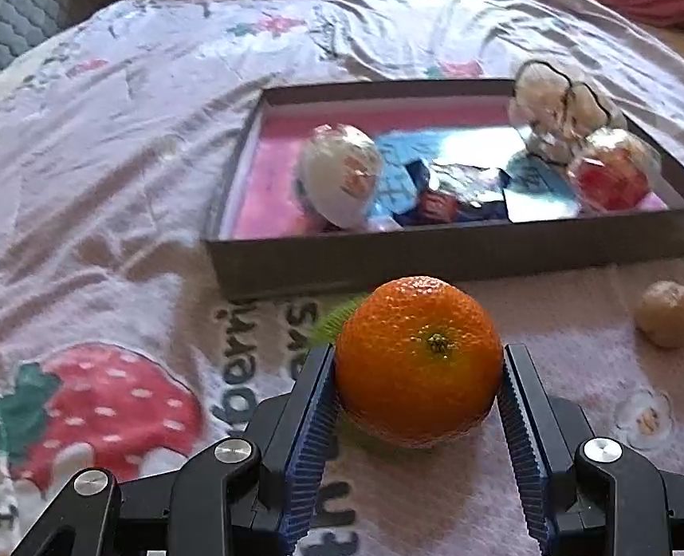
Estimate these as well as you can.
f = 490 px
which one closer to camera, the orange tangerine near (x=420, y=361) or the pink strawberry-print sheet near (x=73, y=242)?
the orange tangerine
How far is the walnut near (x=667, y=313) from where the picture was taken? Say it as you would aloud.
nineteen centimetres
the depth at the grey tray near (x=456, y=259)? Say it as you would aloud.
twenty-five centimetres
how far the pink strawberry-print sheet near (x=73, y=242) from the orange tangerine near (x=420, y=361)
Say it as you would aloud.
twenty-eight centimetres
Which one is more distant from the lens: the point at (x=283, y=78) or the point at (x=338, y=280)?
the point at (x=283, y=78)
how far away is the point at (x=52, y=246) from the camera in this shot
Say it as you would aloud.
twenty-nine centimetres
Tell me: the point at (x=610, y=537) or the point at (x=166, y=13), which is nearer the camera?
the point at (x=610, y=537)
